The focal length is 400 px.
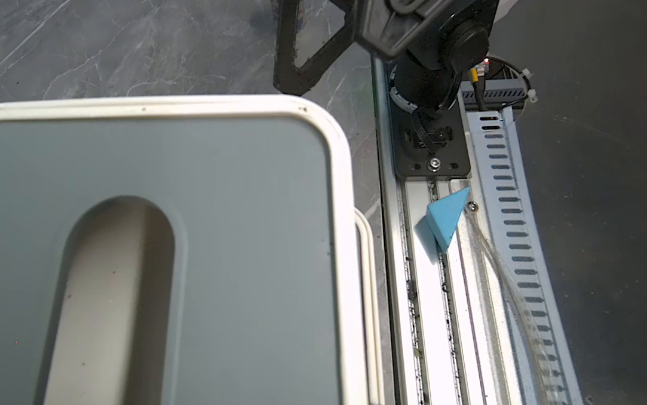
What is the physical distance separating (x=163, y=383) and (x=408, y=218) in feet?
1.104

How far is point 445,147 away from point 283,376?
36.8 cm

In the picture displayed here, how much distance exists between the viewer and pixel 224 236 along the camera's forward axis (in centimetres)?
10.2

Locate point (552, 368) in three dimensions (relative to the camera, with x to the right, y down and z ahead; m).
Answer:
(0.179, 0.124, 0.352)

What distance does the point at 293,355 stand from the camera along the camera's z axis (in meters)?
0.093

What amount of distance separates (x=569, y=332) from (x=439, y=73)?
0.756 ft

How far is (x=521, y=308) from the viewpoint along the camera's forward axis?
1.213 feet

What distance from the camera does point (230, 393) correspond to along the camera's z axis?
0.088 meters

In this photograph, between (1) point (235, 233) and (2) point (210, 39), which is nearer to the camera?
(1) point (235, 233)

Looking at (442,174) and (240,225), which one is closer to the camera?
(240,225)

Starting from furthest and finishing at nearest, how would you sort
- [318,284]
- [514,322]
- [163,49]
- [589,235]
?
[163,49] → [589,235] → [514,322] → [318,284]

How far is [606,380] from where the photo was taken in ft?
1.148

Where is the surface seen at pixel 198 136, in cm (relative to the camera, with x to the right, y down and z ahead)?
(-3.6, -1.8, 11.2)

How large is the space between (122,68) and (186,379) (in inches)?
19.09

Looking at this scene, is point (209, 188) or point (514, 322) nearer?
point (209, 188)

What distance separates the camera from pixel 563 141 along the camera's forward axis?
43.7cm

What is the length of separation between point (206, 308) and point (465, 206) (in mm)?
350

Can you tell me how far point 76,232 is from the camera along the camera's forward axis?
101 millimetres

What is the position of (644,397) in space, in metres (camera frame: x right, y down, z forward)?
(0.240, 0.139, 0.346)

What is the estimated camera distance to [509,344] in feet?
1.176

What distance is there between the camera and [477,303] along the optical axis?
14.62 inches

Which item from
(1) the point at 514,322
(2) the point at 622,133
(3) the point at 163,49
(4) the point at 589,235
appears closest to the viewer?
(1) the point at 514,322

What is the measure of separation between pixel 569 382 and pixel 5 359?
385 millimetres
